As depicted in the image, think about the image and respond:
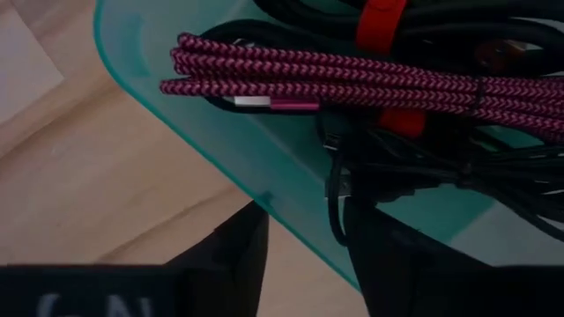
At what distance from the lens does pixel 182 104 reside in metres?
0.150

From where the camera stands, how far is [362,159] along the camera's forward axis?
0.112 m

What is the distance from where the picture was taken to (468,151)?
108mm

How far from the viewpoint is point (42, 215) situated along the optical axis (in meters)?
0.171

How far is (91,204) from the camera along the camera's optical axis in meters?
0.168

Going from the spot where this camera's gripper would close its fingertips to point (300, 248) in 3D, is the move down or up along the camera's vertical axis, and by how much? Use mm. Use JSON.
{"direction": "down", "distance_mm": 33}

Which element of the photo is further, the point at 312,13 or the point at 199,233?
the point at 199,233

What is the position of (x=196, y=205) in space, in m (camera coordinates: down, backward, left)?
(0.026, -0.166, 0.051)

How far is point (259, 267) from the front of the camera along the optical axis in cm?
8.5

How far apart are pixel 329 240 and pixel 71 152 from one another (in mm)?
156

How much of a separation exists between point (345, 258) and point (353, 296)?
0.095 feet

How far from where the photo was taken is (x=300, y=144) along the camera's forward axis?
0.500 feet

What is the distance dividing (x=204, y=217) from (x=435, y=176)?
123 mm

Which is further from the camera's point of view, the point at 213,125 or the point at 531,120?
the point at 213,125

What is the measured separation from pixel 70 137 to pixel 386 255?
0.568 feet

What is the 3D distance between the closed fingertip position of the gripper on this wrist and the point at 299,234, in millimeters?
61

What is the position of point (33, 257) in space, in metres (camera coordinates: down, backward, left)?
(0.061, -0.178, 0.159)

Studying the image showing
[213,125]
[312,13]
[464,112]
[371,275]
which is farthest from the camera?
[213,125]

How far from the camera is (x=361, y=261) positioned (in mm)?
87

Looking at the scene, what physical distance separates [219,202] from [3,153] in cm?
12.7

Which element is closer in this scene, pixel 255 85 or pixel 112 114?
pixel 255 85

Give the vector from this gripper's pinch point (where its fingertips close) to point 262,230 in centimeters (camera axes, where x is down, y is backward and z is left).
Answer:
(0.1, 2.5, 1.7)

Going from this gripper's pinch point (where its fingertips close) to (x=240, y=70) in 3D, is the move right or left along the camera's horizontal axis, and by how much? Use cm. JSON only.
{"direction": "left", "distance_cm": 2.4}

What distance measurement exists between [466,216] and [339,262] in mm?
78

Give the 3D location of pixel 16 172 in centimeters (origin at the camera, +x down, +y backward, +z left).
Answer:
(0.6, -16.4, 15.6)

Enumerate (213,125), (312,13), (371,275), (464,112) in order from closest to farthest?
(371,275) → (464,112) → (312,13) → (213,125)

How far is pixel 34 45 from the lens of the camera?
0.147 metres
